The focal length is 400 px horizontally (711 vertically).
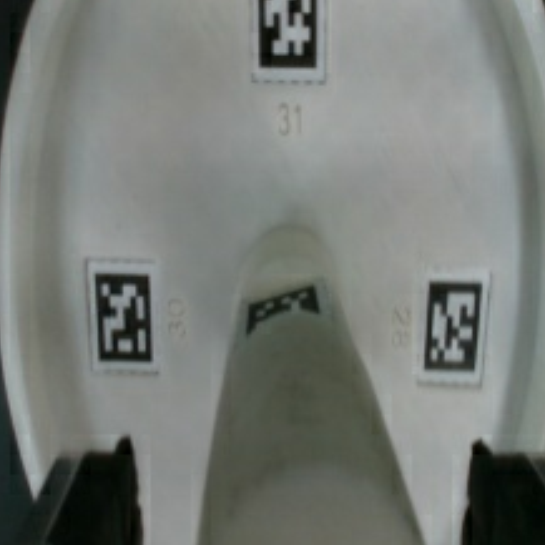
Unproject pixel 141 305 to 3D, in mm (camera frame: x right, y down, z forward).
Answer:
(-49, 7, 150)

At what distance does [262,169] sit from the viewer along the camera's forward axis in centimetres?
14.2

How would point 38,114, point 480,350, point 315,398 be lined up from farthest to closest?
point 480,350 → point 38,114 → point 315,398

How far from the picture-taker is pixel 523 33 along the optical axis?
12.5cm

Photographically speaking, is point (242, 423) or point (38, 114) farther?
point (38, 114)

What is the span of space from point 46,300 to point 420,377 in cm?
14.2

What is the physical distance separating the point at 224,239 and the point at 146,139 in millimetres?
34

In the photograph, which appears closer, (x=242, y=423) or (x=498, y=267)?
(x=242, y=423)

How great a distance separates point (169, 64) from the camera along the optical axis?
0.448 ft

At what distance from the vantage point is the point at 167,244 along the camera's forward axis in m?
0.147

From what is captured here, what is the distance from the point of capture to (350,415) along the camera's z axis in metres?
0.071

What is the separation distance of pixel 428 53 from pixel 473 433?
0.281ft

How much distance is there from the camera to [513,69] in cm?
13.4

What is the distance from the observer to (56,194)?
0.465ft

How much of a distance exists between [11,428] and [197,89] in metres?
0.108

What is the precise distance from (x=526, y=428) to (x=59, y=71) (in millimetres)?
183

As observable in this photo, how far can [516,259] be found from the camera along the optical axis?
0.147 m

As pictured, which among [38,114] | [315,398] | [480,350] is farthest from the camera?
[480,350]

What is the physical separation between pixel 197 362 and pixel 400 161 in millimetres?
87

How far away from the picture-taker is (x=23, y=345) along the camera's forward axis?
142mm

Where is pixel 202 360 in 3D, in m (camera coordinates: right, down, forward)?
(-0.027, 0.019, 0.154)

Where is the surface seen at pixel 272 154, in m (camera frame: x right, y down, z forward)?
(0.000, -0.024, 0.142)

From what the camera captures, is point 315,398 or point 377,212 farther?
point 377,212
